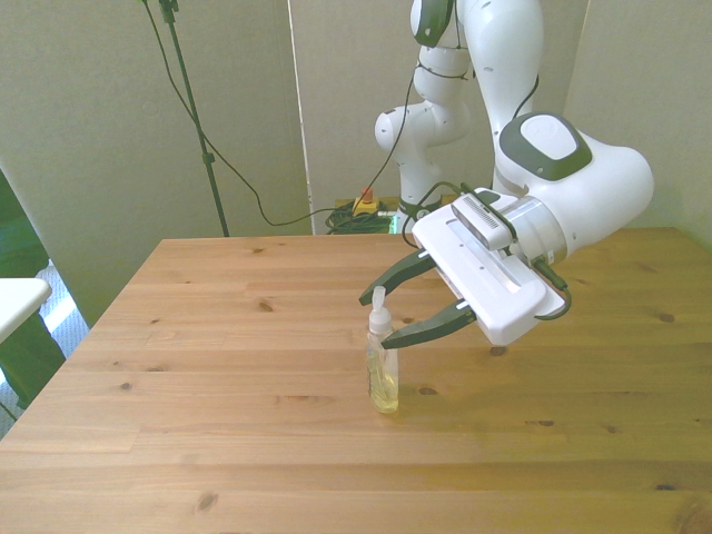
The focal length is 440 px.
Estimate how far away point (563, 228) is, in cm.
46.1
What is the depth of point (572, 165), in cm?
47.4
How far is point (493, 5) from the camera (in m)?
0.590
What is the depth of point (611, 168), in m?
0.470
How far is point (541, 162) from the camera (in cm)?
48.1
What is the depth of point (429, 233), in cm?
54.2
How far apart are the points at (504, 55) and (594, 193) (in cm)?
26.6
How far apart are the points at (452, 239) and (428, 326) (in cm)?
11.8
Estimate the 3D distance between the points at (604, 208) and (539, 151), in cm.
9.2
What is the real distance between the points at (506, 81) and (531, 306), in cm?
37.6
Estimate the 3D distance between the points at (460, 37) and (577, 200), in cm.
33.7
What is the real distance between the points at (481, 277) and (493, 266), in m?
0.021
